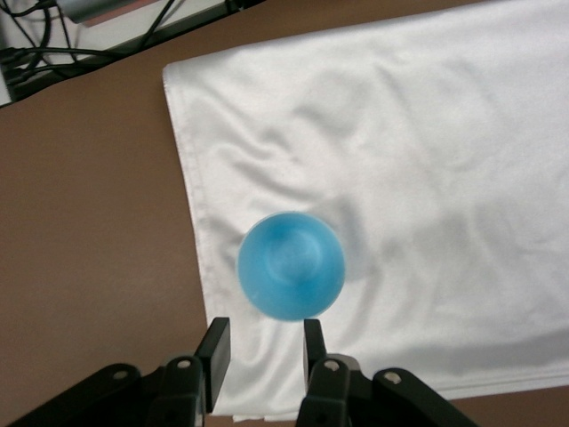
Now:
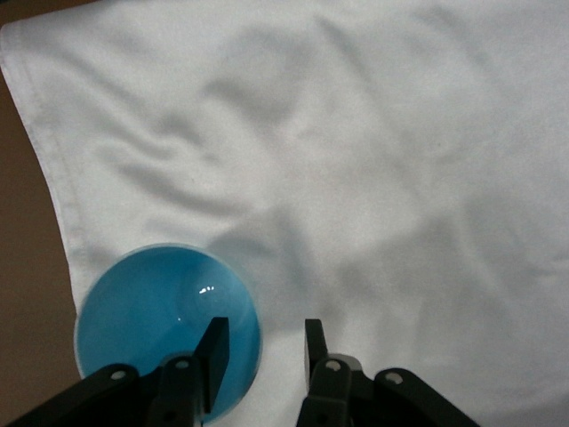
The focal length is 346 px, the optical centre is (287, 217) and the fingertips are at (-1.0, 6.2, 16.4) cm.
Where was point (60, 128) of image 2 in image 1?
[197, 135]
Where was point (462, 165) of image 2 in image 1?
[473, 173]
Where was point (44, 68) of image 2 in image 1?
[192, 96]
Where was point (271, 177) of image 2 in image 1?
[338, 175]
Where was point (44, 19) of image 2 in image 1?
[194, 61]
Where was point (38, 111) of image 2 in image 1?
[185, 123]
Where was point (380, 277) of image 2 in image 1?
[410, 249]
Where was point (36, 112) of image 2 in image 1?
[184, 124]
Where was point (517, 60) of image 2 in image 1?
[517, 100]
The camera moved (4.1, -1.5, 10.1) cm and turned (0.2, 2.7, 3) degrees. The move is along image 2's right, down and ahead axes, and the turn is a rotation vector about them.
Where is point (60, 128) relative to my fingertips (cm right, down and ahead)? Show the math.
Match in image 1: (197, 135)
Lens distortion: small
Without the rotation = (197, 135) rotated by (-0.2, -2.7, -3) degrees = (175, 140)
Shift in x = 175 - 60 = 115 px
Pixels from centre = 175 - 287 = -112 px
Depth = (focal length · move right - pixels from centre · move ahead) / shift = (346 · 4.1 - (-112) · 10.1) / 115 = (1418.6 - (-1131.2)) / 115 = 2549.8 / 115 = 22.2 cm
Right of the camera ≈ -14.8 cm
Down from the camera ≈ -5.8 cm
From the fingertips = (right, down, depth) - fingertips = (-14.8, -5.8, 22.2) - (-1.0, 6.2, 16.4) = (-13.8, -12.0, 5.8) cm
If I closed now, would that point be between the fingertips? no
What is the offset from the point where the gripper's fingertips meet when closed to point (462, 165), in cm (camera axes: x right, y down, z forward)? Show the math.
Match in image 1: (473, 173)
Lens distortion: small, but the shift is too small to rely on once the turn is undone
Depth ≈ 22.4 cm
Right of the camera ≈ 11.5 cm
Down from the camera ≈ -3.4 cm
From the fingertips = (right, down, depth) - fingertips = (11.5, -3.4, 22.4) - (-1.0, 6.2, 16.4) = (12.5, -9.6, 6.0) cm
If I closed now, would that point be between the fingertips? no
